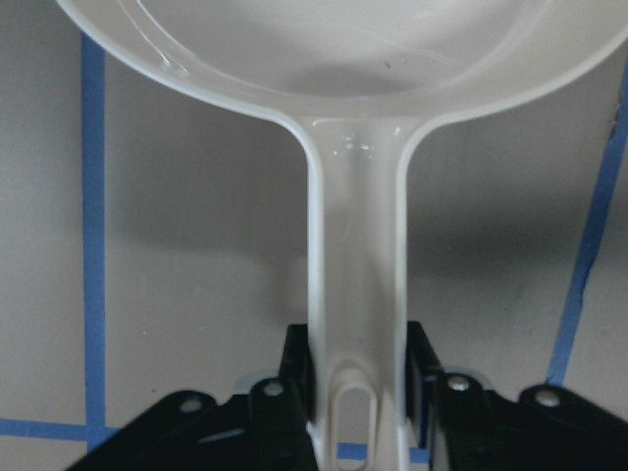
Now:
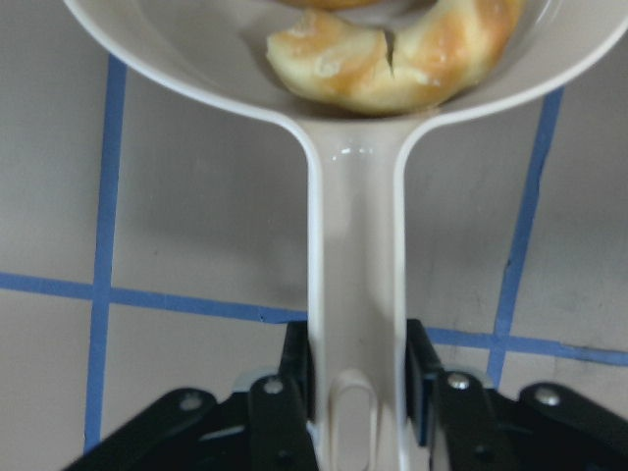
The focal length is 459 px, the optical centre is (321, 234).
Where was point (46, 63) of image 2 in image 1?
[10, 190]
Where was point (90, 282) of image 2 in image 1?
[83, 421]
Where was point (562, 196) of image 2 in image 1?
[610, 309]
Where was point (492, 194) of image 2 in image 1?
[530, 311]
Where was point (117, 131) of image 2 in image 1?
[99, 263]
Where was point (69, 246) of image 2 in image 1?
[55, 386]
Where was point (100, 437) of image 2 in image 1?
out of view
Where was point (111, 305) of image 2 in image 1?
hidden
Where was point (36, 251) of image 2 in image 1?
[19, 393]
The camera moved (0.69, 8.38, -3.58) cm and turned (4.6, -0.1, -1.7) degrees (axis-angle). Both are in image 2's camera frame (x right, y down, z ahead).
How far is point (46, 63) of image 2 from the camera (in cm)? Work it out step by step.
Match in image 1: (10, 190)
Lens distortion: small
With the camera's turn undone = (10, 190) rotated by (-4.6, 0.1, 1.7) degrees = (14, 218)
Parallax in y = 218 − 63 = 155 px
Pixels from centre = 218 − 234 = -16 px
Depth = (focal length × move down − pixels from centre × move ahead) / parallax = (459 × 8.38 − (-16) × (-3.58)) / 155 = (3846.42 − 57.28) / 155 = 3789.14 / 155 = 24.4 cm
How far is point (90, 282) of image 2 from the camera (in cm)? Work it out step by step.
Match in image 1: (83, 421)
Lens distortion: small
With the camera's turn undone = (83, 421) rotated by (-4.6, 0.1, 1.7) degrees = (69, 458)
Parallax in y = 458 − 282 = 176 px
Pixels from centre = 458 − 234 = 224 px
Depth = (focal length × move down − pixels from centre × move ahead) / parallax = (459 × 8.38 − 224 × (-3.58)) / 176 = (3846.42 − (-801.92)) / 176 = 4648.34 / 176 = 26.4 cm
